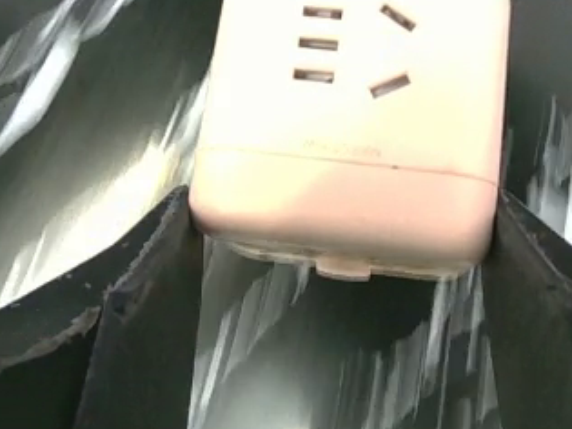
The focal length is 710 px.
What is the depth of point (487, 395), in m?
0.20
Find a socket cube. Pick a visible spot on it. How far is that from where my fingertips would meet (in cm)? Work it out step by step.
Where the fingertips would meet: at (345, 208), depth ≈ 14.9 cm
Socket cube: at (356, 99), depth ≈ 12.8 cm
Forward = object depth - fingertip depth = 12.8 - 14.9 = -2.1 cm
Right of the fingertips ≈ 0.2 cm
Down from the fingertips ≈ -2.2 cm
Total distance = sqrt(forward^2 + right^2 + down^2) = sqrt((-2.1)^2 + 0.2^2 + (-2.2)^2) = 3.0 cm
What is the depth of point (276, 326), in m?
0.20
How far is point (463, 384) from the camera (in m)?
0.20
